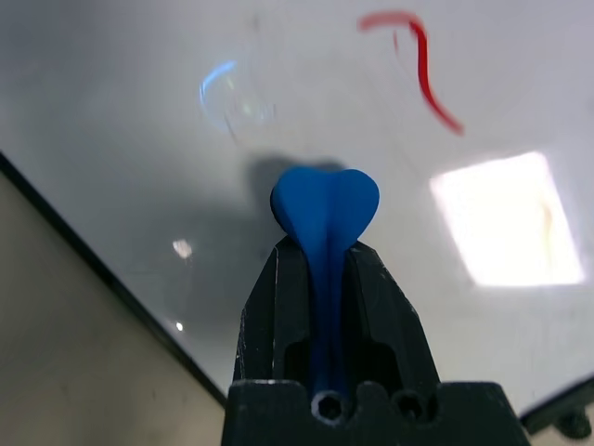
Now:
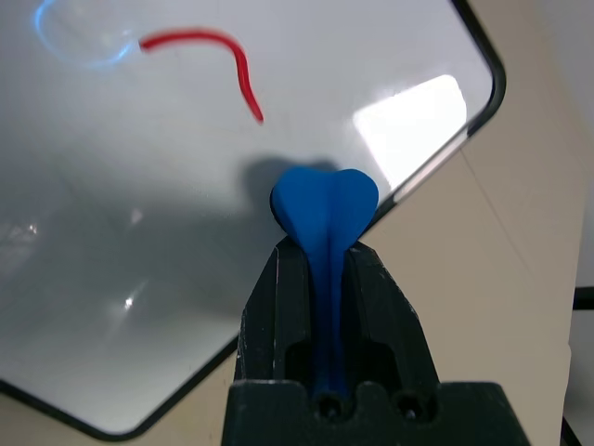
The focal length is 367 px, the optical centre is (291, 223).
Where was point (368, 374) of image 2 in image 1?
on the gripper
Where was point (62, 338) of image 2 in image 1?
hidden
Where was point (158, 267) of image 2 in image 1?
hidden
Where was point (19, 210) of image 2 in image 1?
hidden
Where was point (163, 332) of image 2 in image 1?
hidden
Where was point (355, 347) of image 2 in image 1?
on the gripper
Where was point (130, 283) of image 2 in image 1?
hidden
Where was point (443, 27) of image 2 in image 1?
out of view
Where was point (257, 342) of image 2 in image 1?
on the gripper
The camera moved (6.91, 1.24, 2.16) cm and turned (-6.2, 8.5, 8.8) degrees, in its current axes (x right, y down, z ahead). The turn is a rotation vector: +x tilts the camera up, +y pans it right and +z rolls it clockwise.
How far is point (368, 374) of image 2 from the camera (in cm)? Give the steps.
Same point in image 1: it moves with the camera, so can't triangulate
Depth by eye: about 8.2 cm
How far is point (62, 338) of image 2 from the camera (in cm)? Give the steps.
Same point in image 1: hidden, so can't triangulate
Depth by eye: about 12.5 cm
